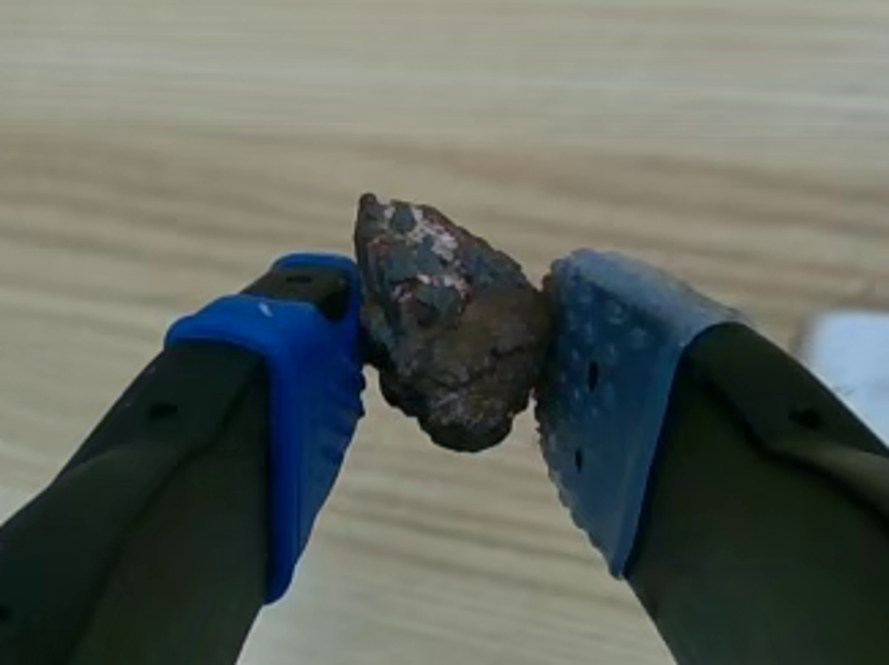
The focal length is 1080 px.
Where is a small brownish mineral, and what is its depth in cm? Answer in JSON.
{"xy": [456, 325], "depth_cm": 12.7}
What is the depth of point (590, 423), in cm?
12.5
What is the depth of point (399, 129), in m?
0.20
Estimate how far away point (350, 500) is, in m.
0.20
